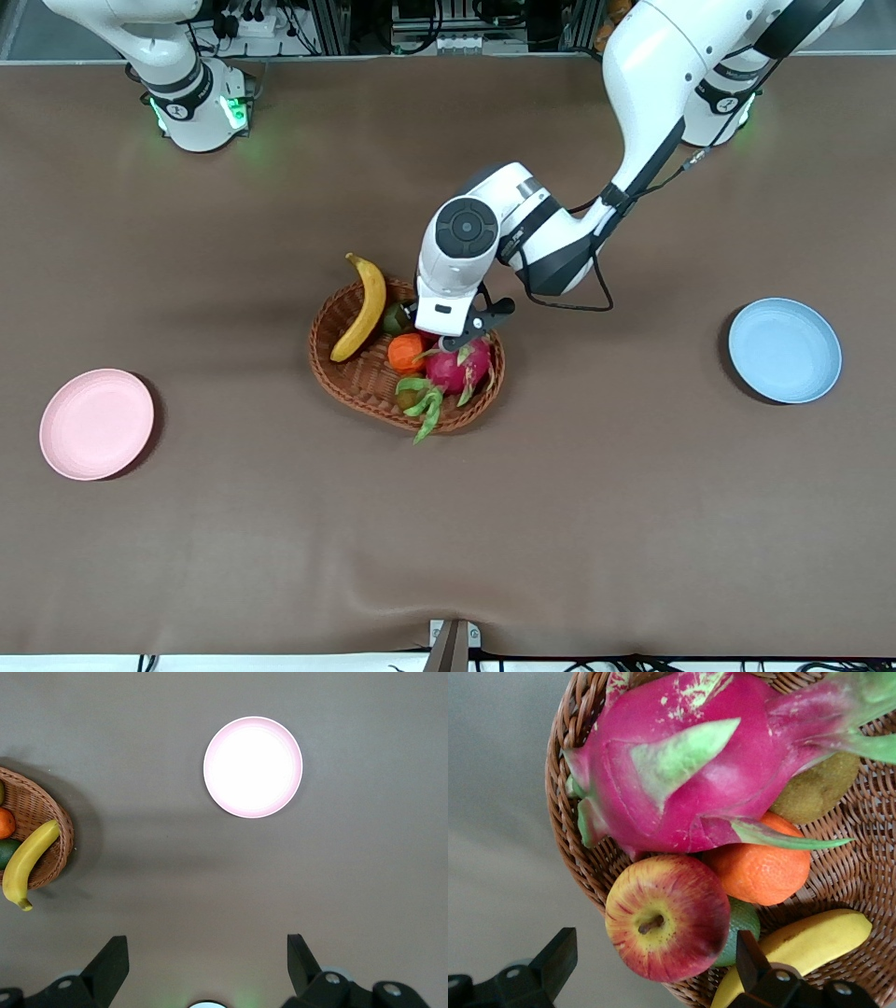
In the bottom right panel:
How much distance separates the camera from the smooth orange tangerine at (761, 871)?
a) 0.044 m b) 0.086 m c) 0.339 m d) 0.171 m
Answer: d)
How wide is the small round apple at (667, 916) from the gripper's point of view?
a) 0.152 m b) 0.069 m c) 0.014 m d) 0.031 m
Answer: b)
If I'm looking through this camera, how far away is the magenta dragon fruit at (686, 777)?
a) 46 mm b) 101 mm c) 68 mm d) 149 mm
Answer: b)
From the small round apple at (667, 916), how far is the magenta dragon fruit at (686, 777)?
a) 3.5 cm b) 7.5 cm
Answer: b)
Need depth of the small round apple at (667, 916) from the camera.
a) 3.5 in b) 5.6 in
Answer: b)
